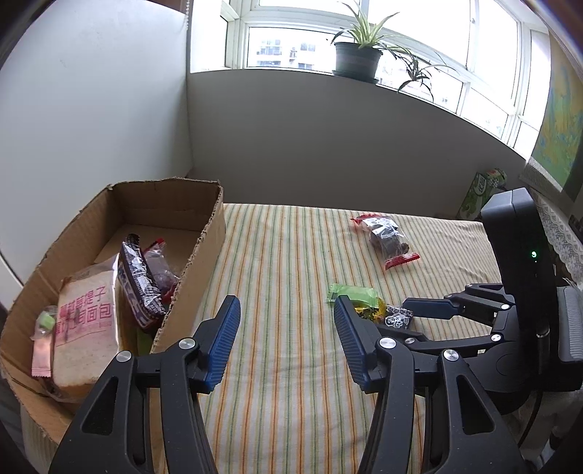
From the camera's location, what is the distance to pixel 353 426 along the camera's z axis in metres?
0.115

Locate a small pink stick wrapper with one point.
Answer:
[41, 359]

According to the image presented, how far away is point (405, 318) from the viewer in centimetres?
17.7

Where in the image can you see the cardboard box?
(204, 252)

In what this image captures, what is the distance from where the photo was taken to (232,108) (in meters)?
0.552

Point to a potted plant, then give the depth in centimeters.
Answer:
(359, 55), 44.6 centimeters

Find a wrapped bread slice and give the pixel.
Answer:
(87, 325)

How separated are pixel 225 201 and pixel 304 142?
343mm

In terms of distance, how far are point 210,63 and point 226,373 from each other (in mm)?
916

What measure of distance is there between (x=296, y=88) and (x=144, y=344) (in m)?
0.653

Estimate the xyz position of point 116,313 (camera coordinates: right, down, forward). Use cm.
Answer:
(-12.0, 5.0, 11.8)

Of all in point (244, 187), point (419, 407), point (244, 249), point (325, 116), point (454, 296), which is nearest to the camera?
point (419, 407)

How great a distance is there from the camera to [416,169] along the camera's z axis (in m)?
0.681

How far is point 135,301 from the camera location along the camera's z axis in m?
0.116

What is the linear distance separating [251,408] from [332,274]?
147 millimetres

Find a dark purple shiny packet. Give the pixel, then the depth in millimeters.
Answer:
(140, 281), 121 millimeters

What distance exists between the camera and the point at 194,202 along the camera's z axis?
23.0 cm

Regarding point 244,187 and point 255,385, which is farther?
point 244,187

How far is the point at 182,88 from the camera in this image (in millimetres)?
468

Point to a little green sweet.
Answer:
(46,323)

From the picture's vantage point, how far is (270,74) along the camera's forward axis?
1.610ft

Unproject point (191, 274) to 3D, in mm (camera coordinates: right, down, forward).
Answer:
(-64, 21, 140)

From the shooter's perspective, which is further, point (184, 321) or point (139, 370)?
point (184, 321)
